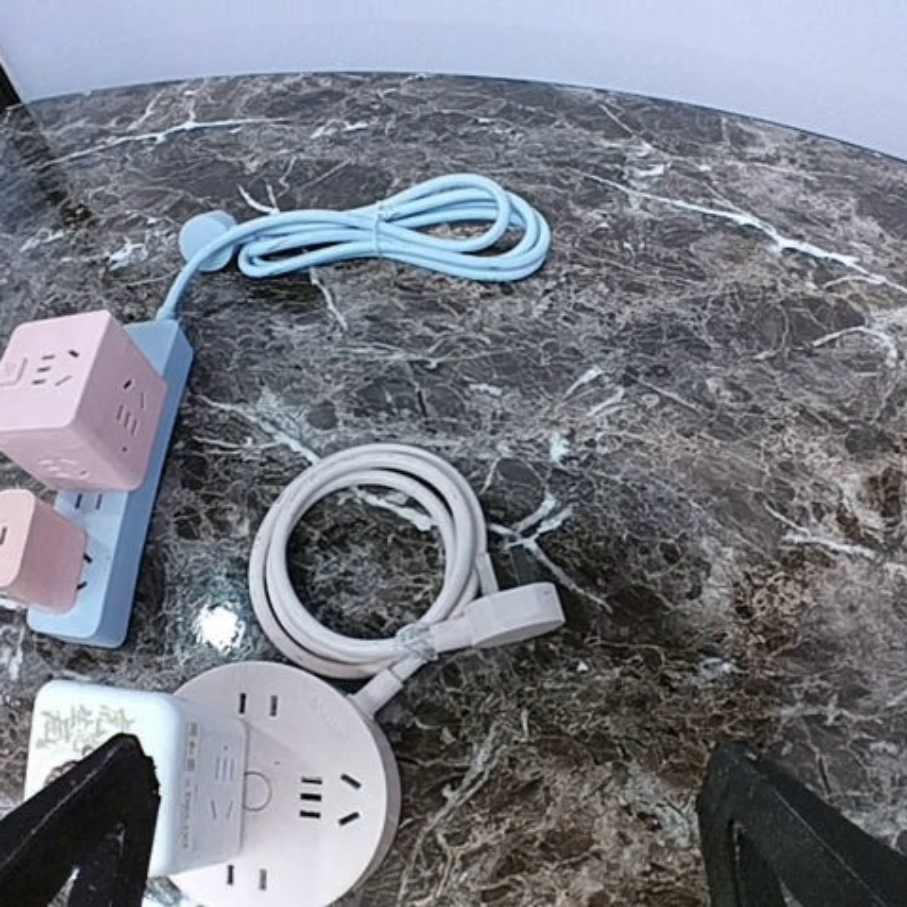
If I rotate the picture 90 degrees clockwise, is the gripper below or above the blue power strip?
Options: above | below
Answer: below
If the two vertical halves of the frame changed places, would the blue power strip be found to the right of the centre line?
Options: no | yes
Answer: yes
